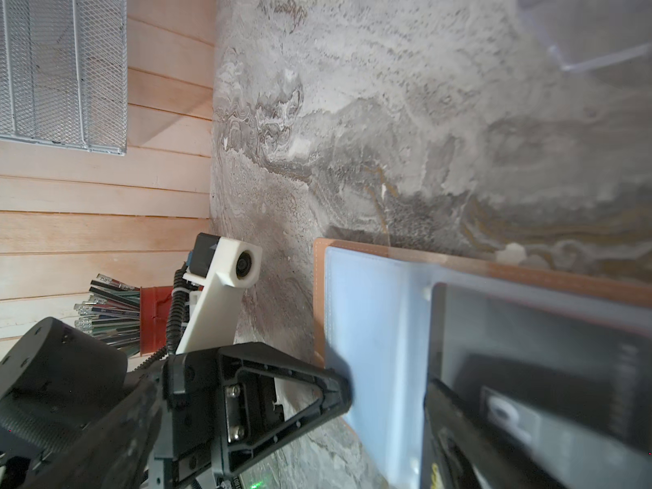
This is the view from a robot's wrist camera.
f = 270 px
Taking depth into account, what's the distance between the black card at (x=531, y=339) and pixel (x=358, y=231) (inches)?
3.5 inches
how far away is the black card at (x=531, y=339) from the camera in this shot
In inches, please.
3.8 inches
Would you say pixel (x=358, y=231) or pixel (x=587, y=135) is farther from the camera?
Pixel (x=358, y=231)
closest to cam between pixel (x=555, y=436) and pixel (x=26, y=366)?
Pixel (x=555, y=436)
What's the range from the camera to pixel (x=448, y=166) (inches)?
4.7 inches
Depth of pixel (x=346, y=243) from the viewer (inches)?
6.6 inches
